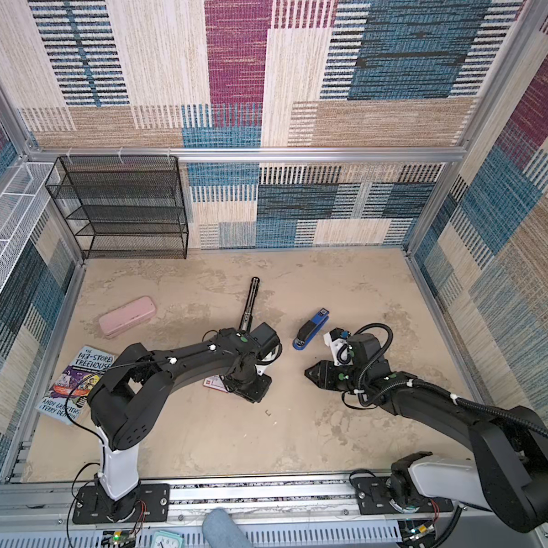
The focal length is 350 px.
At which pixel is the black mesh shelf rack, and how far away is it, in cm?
(118, 207), 112.7 cm
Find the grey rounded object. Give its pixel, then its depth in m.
(218, 520), 0.699 m
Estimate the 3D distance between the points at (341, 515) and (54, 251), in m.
1.071
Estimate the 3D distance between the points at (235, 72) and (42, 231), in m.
0.710
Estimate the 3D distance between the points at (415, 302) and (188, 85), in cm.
91.9
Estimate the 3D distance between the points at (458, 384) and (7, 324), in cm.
119.0
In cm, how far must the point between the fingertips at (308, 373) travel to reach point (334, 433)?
15.3
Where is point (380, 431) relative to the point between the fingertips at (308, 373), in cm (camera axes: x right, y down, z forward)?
16.4, 12.9, -5.4
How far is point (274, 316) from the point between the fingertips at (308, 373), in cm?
22.3
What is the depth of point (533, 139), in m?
0.765
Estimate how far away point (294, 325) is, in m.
1.043
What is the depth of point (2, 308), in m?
0.850
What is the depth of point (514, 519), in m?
0.431
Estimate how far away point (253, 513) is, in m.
0.743
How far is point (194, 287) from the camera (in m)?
1.148
